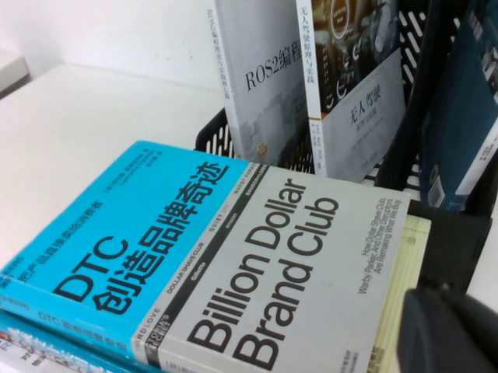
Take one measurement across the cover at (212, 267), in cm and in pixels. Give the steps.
Real size ~ 22.7 cm
Opposite edges: (41, 233), (384, 301)
Size in pixels = sqrt((384 - 41)**2 + (301 - 233)**2) = 350 px
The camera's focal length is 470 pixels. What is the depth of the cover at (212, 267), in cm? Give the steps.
Depth = focal length * real size / size in pixels = 470 * 22.7 / 350 = 30.5 cm
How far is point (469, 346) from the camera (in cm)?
8.7
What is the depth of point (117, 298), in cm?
27.8
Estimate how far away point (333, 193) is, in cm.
33.9
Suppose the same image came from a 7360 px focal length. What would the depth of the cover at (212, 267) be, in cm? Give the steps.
Depth = focal length * real size / size in pixels = 7360 * 22.7 / 350 = 477.3 cm
